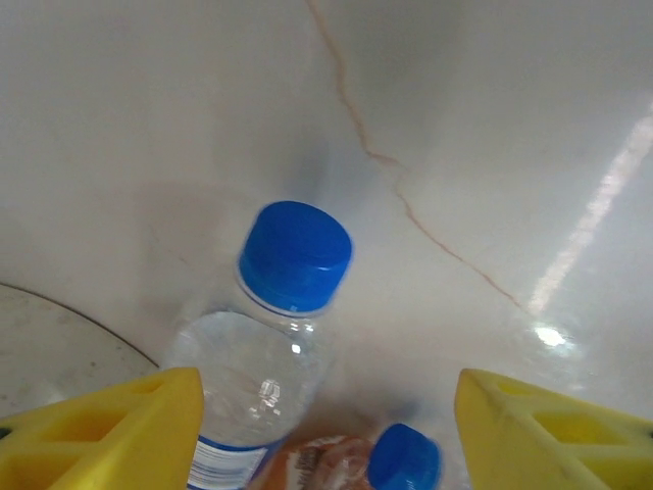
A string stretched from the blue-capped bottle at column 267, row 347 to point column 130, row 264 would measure 9.0 cm.
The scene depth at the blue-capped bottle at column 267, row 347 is 11.9 cm.
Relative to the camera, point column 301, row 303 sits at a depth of 10.7 cm.
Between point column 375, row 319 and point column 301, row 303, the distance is 6.0 cm.
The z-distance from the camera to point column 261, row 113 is 12.1 cm.
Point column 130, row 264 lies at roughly 17.4 cm from the camera.
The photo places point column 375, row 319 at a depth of 16.0 cm.
